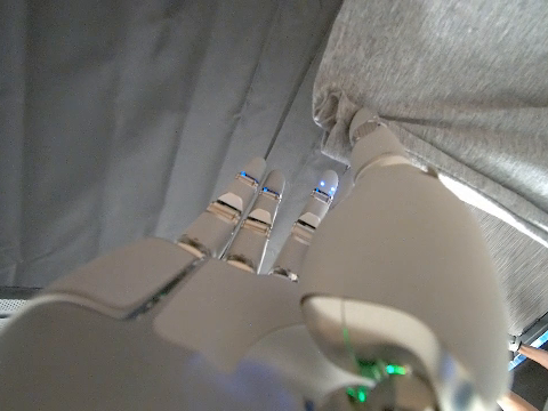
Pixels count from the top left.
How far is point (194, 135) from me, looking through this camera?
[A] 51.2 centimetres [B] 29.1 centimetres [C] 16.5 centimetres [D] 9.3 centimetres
A
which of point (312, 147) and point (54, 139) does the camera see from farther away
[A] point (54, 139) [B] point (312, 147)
B
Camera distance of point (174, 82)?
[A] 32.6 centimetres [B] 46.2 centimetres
B
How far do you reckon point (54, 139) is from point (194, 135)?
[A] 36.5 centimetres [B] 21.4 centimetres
B
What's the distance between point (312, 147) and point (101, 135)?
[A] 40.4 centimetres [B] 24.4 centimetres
A
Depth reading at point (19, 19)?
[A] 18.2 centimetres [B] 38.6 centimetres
B
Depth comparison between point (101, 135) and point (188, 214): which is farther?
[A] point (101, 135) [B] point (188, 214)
B
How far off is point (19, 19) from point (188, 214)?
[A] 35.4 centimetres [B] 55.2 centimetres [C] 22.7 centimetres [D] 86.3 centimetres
A
